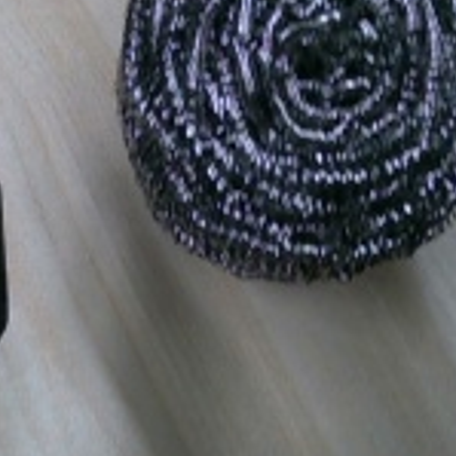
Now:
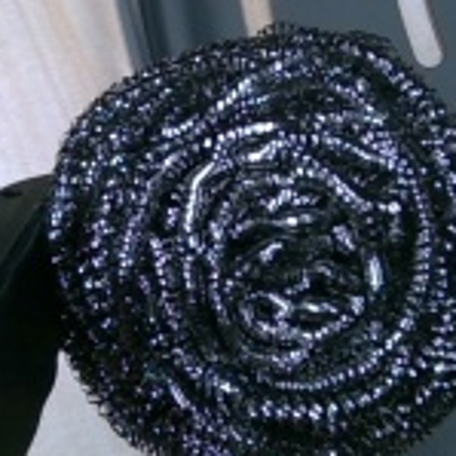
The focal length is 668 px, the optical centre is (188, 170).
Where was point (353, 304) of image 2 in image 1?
moved
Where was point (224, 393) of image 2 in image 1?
moved
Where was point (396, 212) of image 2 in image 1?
moved
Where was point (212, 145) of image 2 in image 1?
moved
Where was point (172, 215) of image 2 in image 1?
moved
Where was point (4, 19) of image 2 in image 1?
out of view
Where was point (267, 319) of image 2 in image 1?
moved
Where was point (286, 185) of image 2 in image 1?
moved
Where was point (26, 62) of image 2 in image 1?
out of view
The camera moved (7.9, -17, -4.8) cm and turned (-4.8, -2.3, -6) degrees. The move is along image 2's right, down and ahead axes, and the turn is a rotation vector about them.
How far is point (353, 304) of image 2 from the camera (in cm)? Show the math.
In image 1: it moved, so can't triangulate
Depth by eye ≈ 6.3 cm
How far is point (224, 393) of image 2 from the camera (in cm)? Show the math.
In image 1: it moved, so can't triangulate
Depth by eye ≈ 6.4 cm
